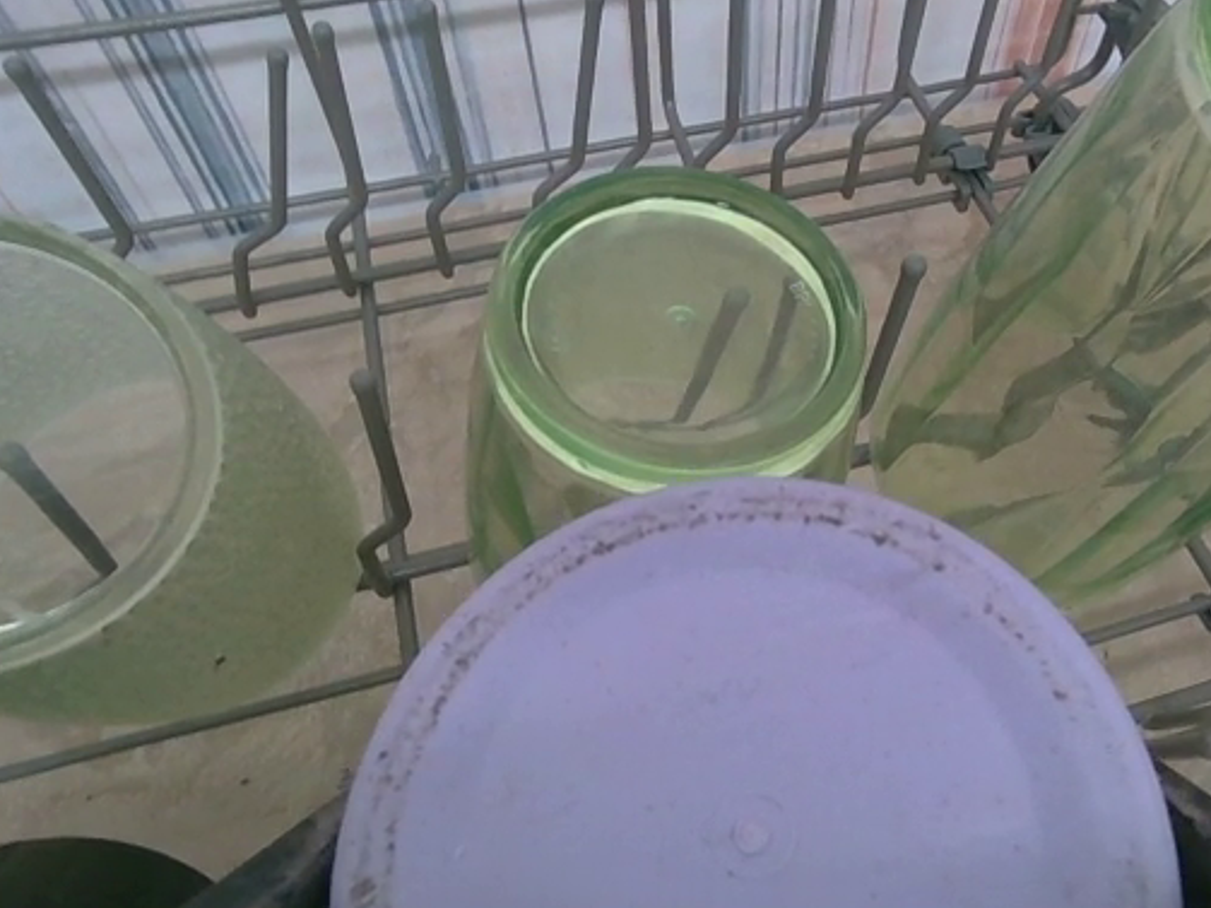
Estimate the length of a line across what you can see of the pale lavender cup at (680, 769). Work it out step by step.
Physical span ≈ 6.1 cm
Endpoints: (359, 769), (1149, 769)
Span in the image = 1149 − 359 = 790 px
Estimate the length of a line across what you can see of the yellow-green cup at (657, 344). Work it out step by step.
Physical span ≈ 6.6 cm
Endpoints: (473, 395), (859, 290)
Span in the image = √((859 − 473)² + (395 − 290)²) = 400 px
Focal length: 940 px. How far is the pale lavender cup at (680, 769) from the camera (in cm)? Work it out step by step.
Distance = focal length × physical span / span in the image = 940 × 6.1 / 790 = 7.3 cm
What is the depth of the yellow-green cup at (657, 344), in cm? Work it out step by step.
Distance = focal length × physical span / span in the image = 940 × 6.6 / 400 = 15.5 cm
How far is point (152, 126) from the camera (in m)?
0.332
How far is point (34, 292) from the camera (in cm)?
11.6
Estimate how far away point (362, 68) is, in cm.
33.9
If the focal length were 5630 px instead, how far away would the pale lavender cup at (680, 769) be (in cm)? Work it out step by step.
Distance = focal length × physical span / span in the image = 5630 × 6.1 / 790 = 43.5 cm
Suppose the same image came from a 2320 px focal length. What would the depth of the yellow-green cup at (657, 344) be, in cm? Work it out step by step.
Distance = focal length × physical span / span in the image = 2320 × 6.6 / 400 = 38.3 cm
